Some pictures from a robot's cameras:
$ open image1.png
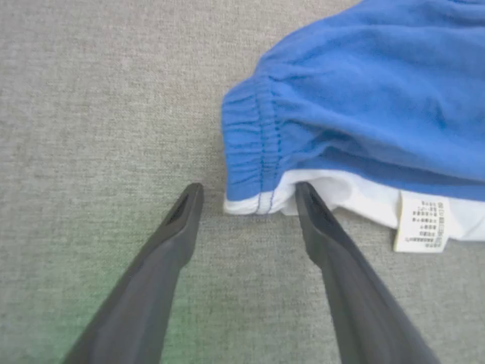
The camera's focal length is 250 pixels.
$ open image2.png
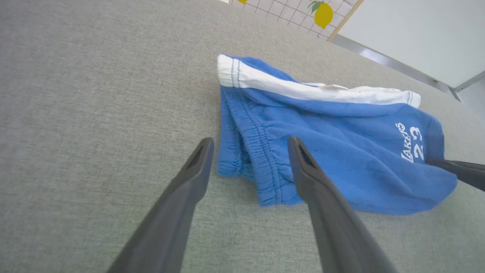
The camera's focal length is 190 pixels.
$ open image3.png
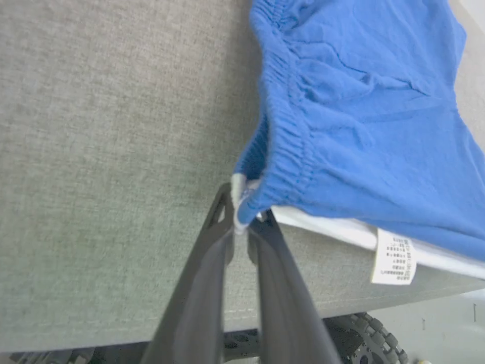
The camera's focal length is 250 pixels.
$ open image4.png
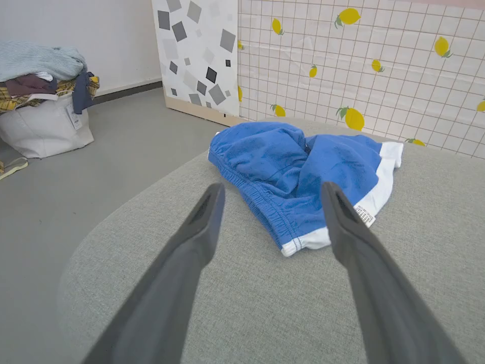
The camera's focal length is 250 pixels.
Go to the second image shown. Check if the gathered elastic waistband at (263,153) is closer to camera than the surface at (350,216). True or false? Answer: False
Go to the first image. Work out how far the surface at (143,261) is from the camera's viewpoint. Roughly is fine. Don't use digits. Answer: Three inches
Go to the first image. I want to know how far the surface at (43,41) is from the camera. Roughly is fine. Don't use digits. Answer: Four inches
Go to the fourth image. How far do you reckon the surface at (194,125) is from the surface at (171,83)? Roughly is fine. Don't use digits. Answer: Twelve inches
